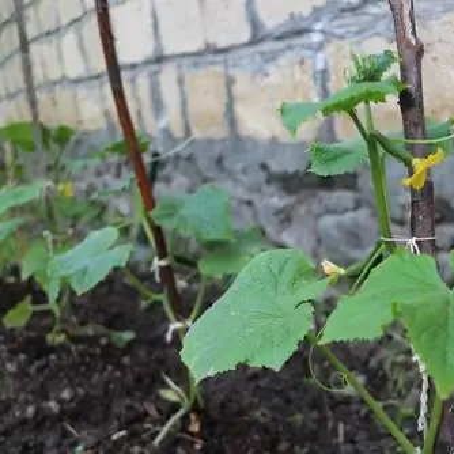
(1) How wide does the hand have to open to take the plant stem at (375,174)? Measure in meters. Tell me briefly.
Solution: Probably around 0.008 m.
(2) What distance is the twine tied to stake at (409,242) from the camera at? Measure in meters. Tell me briefly.
Solution: Close to 0.789 m.
(3) Determine the length of the twine tied to stake at (409,242). Measure in meters. Tell me briefly.
Solution: That's around 0.034 m.
(4) From where this photo was taken, how far away is the plant stem at (375,174)? Measure in meters. Tell me briefly.
Solution: I'd estimate 0.803 m.
